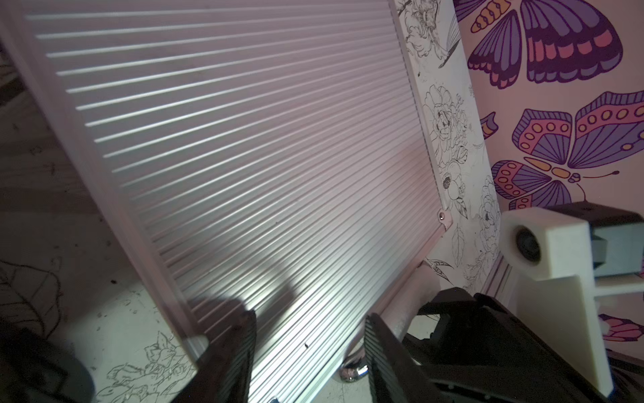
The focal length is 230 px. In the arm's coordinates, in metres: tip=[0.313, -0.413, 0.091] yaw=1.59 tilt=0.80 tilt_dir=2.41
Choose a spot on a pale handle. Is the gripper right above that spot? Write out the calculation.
Pale handle: at (408, 293)
Going straight down, the gripper lands at: (292, 311)
Offset right in the image: about 0.085 m
Offset up in the image: about -0.006 m (measured parallel to the ground, though from here the point appears above the landing spot)
Image right, in the arm's axes = (cos(yaw), sin(yaw)) = (cos(1.59), sin(1.59)) = (-0.019, 1.000)
Image up, in the arm's axes = (-sin(yaw), cos(yaw)) = (-1.000, -0.019)
Move = offset right * image right + offset up * image up = 0.085 * (-0.019, 1.000) + (-0.006) * (-1.000, -0.019) = (0.004, 0.085) m
Target = tip + move = (0.313, -0.413) + (0.004, 0.085) = (0.317, -0.328) m
Length of the move = sqrt(0.004^2 + 0.085^2) = 0.085 m
Lined up (within 0.02 m)? 0.085 >= 0.02, so no
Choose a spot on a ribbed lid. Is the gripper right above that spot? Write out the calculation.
Ribbed lid: at (244, 157)
Going straight down, the gripper lands at: (292, 311)
Offset right in the image: about -0.026 m
Offset up in the image: about 0.068 m
Image right, in the arm's axes = (cos(yaw), sin(yaw)) = (cos(1.59), sin(1.59)) = (-0.019, 1.000)
Image up, in the arm's axes = (-sin(yaw), cos(yaw)) = (-1.000, -0.019)
Move = offset right * image right + offset up * image up = -0.026 * (-0.019, 1.000) + 0.068 * (-1.000, -0.019) = (-0.068, -0.027) m
Target = tip + move = (0.313, -0.413) + (-0.068, -0.027) = (0.245, -0.440) m
Length of the move = sqrt((-0.068)^2 + (-0.027)^2) = 0.073 m
Lined up (within 0.02 m)? 0.073 >= 0.02, so no
